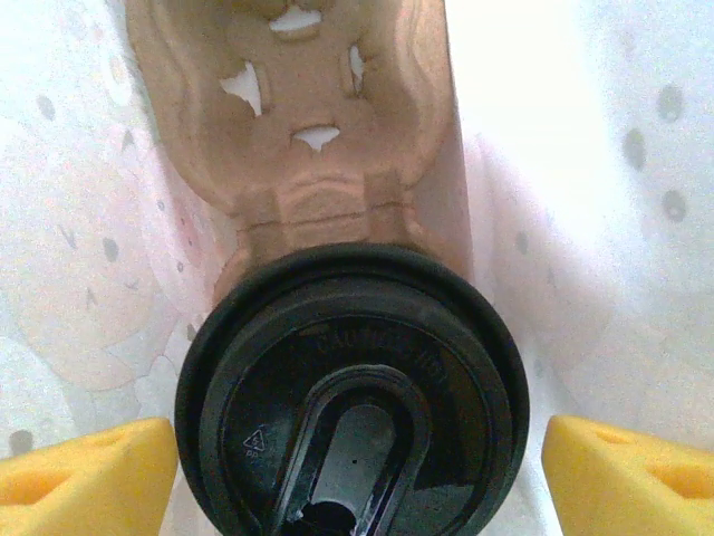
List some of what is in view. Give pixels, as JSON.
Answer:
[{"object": "brown cardboard cup carrier", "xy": [302, 134]}]

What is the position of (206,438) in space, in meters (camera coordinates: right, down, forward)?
(-0.035, 0.039, 0.103)

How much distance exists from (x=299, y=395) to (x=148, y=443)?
32mm

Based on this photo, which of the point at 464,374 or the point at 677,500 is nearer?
the point at 677,500

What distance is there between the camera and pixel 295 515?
0.101 m

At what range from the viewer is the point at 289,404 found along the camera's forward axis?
0.101 meters

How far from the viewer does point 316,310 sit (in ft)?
0.321

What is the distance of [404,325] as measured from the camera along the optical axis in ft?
0.322

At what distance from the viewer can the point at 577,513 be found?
8.1cm

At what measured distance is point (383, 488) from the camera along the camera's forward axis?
0.102 meters

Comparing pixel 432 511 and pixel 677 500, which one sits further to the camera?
pixel 432 511

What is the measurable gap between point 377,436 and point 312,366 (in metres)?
0.022

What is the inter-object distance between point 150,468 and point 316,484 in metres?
0.036

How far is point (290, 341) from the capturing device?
9.8cm

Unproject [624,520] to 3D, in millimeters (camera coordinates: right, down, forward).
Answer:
(41, 39, 67)

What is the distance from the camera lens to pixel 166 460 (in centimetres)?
9.1

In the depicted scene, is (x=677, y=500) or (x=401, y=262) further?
(x=401, y=262)
